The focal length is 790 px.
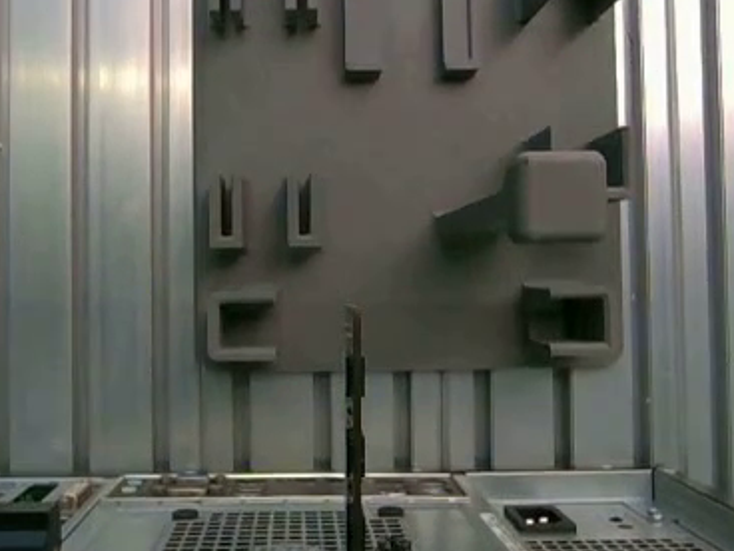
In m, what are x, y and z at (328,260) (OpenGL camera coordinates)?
(-0.019, 0.007, -0.384)

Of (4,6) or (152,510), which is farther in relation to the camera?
(4,6)

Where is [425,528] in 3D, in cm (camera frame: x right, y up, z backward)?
(2.2, -9.4, -29.9)

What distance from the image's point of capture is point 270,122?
1.253ft

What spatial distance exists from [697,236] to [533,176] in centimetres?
19.1

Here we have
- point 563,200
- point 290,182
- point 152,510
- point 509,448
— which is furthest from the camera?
point 509,448

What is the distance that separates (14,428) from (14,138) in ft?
0.465

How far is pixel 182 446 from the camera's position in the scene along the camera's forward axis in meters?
0.380

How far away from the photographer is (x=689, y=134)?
0.408 m

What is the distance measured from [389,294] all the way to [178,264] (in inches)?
4.10

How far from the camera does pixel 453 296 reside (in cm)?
39.0

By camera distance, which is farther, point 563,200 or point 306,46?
point 306,46

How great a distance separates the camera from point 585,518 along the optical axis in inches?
14.21

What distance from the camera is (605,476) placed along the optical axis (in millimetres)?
390

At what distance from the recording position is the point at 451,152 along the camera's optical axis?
1.277ft

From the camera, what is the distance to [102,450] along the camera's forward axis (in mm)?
376

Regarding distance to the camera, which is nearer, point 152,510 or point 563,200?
point 563,200

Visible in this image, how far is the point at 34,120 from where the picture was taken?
14.81 inches

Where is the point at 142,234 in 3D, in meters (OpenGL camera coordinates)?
(-0.110, 0.020, -0.380)

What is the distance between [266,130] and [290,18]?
0.055 meters

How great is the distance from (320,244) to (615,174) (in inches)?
5.41

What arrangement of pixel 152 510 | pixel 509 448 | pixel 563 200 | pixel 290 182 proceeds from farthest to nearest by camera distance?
1. pixel 509 448
2. pixel 290 182
3. pixel 152 510
4. pixel 563 200

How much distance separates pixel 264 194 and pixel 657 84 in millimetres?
205
